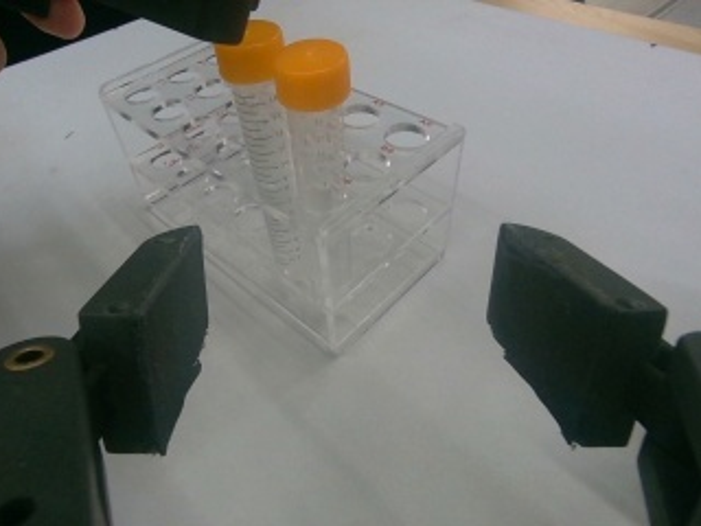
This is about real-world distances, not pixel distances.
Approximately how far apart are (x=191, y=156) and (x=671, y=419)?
0.570ft

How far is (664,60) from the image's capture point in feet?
1.192

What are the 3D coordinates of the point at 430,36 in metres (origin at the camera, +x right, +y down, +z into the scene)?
(0.067, -0.192, 0.407)

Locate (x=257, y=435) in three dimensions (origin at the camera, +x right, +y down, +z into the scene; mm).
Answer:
(-36, 67, 182)

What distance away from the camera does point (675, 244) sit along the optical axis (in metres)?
0.244

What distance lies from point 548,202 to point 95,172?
277mm

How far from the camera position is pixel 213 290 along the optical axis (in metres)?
0.231

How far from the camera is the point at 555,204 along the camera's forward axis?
26.5 cm

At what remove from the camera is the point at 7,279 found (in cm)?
23.9

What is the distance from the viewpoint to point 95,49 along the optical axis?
1.381 feet

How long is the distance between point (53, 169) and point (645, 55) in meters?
0.431

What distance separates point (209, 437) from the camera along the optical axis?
182 mm

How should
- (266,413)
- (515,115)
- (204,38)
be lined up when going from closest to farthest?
(204,38), (266,413), (515,115)

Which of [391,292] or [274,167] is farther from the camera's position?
[391,292]

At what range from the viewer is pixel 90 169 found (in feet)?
0.983

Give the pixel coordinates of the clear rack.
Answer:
(334, 272)

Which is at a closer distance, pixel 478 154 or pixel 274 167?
pixel 274 167

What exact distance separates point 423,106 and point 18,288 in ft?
0.897
